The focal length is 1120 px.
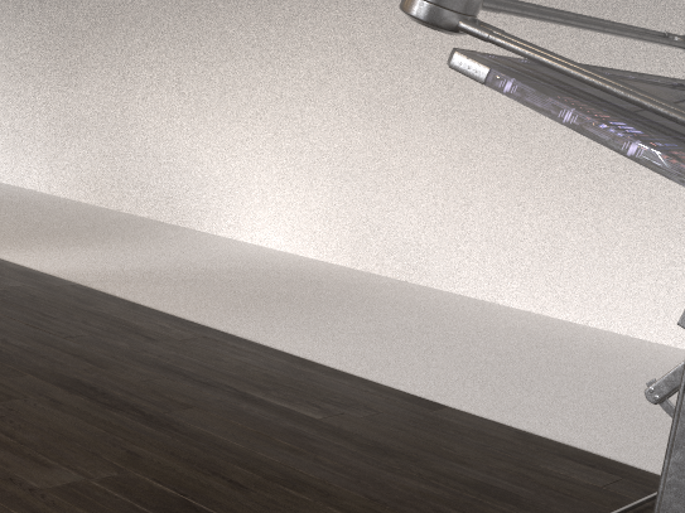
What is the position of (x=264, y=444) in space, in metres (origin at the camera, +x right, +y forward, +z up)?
(-0.18, 2.61, -0.44)

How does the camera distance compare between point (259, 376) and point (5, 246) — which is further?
point (5, 246)

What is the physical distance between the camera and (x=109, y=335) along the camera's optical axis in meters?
3.44

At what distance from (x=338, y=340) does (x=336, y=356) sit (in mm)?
215

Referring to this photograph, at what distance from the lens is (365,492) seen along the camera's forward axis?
2.39m

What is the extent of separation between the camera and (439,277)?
16.4 ft

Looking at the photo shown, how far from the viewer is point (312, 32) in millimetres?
5387

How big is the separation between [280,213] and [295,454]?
3.08 m

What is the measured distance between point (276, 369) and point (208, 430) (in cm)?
65

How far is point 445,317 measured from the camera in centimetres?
440

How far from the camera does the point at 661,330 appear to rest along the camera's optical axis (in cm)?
438

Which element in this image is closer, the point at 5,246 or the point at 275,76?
the point at 5,246

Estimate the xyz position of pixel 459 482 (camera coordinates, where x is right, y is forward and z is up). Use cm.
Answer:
(26, 253, -50)

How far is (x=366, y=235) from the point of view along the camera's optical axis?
524 centimetres

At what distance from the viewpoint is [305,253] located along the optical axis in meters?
5.48

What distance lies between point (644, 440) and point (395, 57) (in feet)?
8.27

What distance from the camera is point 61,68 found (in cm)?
663

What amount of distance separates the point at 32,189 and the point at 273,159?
2063 mm

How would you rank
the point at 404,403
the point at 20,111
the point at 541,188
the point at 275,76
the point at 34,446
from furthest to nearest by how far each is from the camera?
1. the point at 20,111
2. the point at 275,76
3. the point at 541,188
4. the point at 404,403
5. the point at 34,446

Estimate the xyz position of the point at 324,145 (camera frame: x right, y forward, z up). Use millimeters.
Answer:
(-87, 5368, 531)

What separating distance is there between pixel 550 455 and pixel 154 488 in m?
1.05

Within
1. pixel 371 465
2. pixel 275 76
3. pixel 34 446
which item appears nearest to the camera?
pixel 34 446

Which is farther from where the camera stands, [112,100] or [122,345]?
[112,100]
